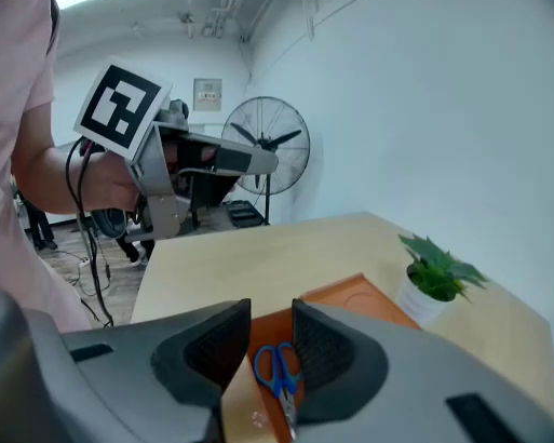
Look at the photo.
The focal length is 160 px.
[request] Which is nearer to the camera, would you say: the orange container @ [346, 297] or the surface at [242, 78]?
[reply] The orange container @ [346, 297]
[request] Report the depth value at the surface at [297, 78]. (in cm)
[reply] 114.9 cm
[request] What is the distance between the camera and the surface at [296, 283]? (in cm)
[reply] 34.9 cm
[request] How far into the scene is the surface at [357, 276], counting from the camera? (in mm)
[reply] 261 mm
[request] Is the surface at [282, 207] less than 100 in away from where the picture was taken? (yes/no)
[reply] Yes
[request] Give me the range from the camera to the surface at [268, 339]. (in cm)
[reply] 20.1 cm
